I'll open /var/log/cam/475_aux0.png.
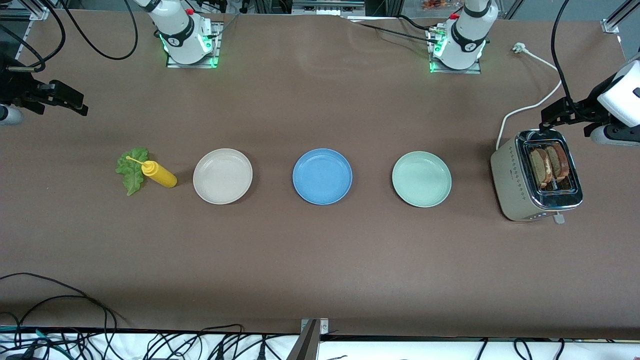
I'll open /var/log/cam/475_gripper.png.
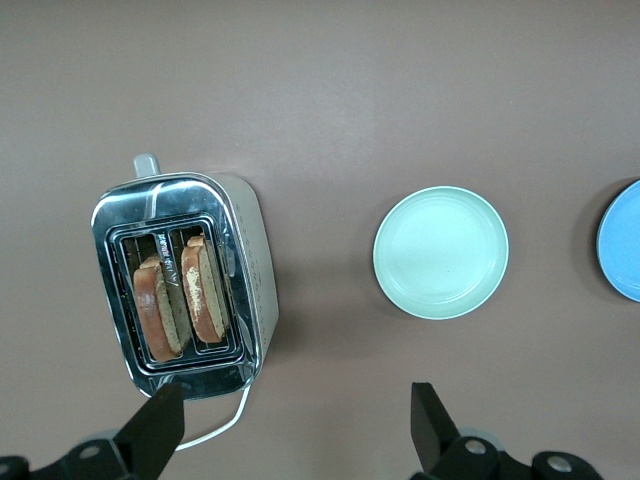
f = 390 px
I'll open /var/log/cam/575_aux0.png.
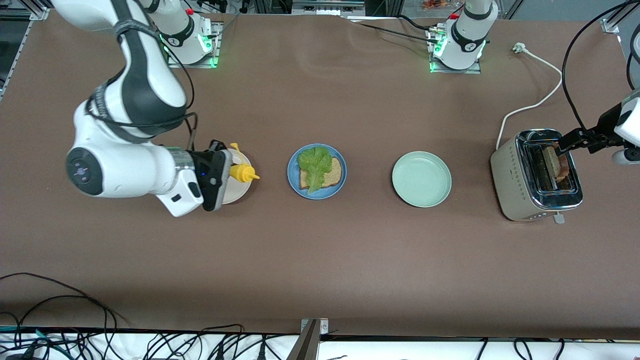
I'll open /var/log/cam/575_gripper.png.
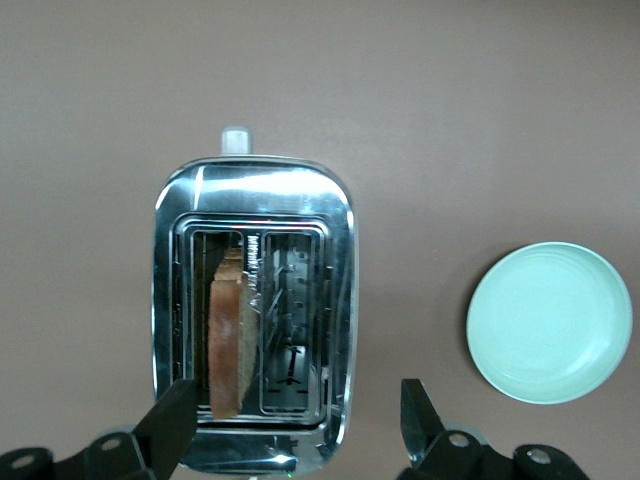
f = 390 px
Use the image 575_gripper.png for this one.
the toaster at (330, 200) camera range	11 in
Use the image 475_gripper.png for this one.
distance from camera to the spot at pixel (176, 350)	16 in
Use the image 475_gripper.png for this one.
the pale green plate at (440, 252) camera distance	23 in
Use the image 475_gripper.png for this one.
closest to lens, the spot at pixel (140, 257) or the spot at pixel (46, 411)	the spot at pixel (140, 257)
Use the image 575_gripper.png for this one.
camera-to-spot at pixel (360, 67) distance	18 in
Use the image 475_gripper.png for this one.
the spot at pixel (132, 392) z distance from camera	25 in
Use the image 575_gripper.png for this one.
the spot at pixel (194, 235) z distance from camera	11 in
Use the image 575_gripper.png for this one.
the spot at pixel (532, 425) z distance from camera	19 in
